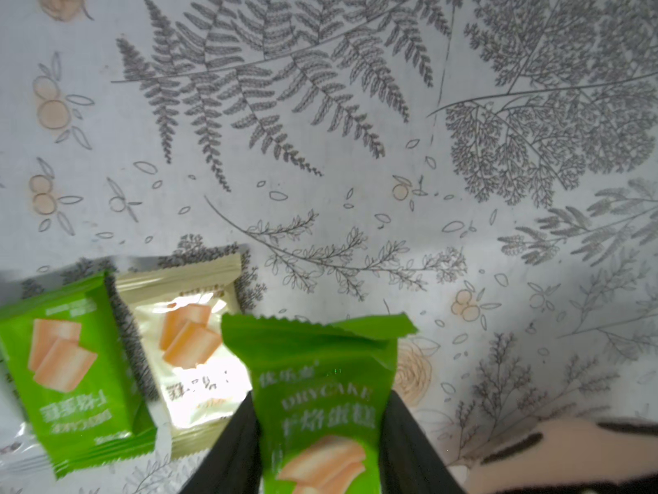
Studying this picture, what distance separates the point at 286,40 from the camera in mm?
119

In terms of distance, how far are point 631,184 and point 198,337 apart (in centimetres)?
22.4

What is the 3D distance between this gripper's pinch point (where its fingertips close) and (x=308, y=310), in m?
0.05

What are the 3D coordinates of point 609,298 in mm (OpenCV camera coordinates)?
(153, 26, 155)

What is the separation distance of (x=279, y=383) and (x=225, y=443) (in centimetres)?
1.8

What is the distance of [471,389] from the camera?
156mm

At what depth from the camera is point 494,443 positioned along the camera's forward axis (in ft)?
0.54

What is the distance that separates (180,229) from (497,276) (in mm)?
160

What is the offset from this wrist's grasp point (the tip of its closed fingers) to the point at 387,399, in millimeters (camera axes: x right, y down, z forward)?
(19, -9, -13)

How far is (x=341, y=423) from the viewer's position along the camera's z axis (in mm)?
80

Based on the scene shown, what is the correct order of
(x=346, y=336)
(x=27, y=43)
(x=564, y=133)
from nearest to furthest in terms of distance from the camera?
(x=346, y=336) → (x=27, y=43) → (x=564, y=133)

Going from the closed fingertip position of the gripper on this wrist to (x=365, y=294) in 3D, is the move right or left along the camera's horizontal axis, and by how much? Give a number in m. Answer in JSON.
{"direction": "right", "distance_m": 0.021}

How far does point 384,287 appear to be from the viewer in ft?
0.46

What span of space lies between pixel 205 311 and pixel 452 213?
12.4cm

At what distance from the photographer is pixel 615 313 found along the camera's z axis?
0.515ft

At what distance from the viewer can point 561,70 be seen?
0.434 ft

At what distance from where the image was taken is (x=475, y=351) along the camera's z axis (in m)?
0.15

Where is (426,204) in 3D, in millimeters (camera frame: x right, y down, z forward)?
(47, -19, 136)

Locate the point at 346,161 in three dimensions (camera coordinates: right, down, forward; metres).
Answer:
(0.008, -0.037, 0.129)

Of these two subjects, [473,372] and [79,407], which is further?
[473,372]

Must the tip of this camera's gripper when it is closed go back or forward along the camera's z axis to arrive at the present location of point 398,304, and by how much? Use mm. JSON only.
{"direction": "forward", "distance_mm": 48}

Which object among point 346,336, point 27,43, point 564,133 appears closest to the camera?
point 346,336

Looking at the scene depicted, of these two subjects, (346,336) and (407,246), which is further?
(407,246)

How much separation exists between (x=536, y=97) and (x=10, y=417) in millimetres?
280

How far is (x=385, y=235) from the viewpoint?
0.14m

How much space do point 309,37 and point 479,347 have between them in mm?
166

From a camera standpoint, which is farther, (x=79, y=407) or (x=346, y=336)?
(x=79, y=407)
